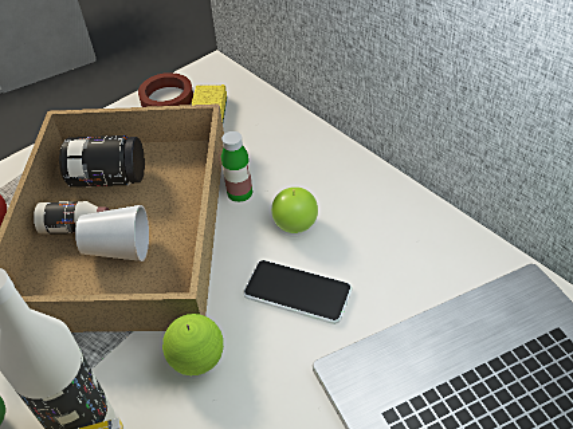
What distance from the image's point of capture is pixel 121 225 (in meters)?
0.89

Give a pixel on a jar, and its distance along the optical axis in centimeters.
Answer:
(102, 161), 99.7 centimeters

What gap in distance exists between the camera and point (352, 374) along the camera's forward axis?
2.611 feet

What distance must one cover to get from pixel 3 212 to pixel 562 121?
0.81 m

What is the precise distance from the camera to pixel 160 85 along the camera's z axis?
1235mm

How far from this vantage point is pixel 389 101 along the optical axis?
99.5cm

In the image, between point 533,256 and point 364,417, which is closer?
point 364,417

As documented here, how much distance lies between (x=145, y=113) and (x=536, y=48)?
0.63 meters

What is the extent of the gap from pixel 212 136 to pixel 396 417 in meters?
0.52

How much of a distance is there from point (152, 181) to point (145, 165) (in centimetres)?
4.4

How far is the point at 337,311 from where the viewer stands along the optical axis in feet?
2.83

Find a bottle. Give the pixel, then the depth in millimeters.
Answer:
[236,168], 968 millimeters

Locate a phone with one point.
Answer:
(298,291)

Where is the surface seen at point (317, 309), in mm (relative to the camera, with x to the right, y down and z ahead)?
(42, 129, 868)

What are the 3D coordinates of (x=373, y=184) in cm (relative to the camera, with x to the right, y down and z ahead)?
(14.1, -4.9, 103.5)

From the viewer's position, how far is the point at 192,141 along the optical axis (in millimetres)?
1124

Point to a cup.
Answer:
[114,233]

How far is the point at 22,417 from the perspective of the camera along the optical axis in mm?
788

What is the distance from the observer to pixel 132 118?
1.09 meters
